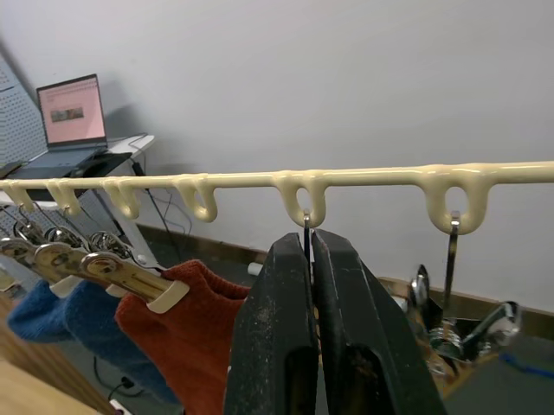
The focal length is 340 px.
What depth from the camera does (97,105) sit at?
1112mm

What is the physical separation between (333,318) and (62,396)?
41.7 cm

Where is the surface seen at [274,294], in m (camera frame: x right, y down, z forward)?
(-0.001, 0.018, 0.068)

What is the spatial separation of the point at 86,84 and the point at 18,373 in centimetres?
100.5

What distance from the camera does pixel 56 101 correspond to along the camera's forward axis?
3.851 feet

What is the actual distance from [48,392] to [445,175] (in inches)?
17.84

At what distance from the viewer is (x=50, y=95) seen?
1.18 metres

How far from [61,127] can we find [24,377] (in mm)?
1036

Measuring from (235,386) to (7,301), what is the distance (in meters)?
0.51

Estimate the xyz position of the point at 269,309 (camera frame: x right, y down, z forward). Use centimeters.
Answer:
(-0.2, 2.0, 6.5)

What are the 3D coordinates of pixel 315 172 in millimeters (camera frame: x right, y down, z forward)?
(12, -11, 110)

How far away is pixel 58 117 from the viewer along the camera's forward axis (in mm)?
1179

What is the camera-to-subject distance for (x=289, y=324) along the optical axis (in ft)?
0.20

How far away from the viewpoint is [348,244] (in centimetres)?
8.6

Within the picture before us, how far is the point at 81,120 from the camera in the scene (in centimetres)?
114.1

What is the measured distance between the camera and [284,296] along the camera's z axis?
0.222 feet

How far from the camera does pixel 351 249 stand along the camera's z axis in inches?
3.29
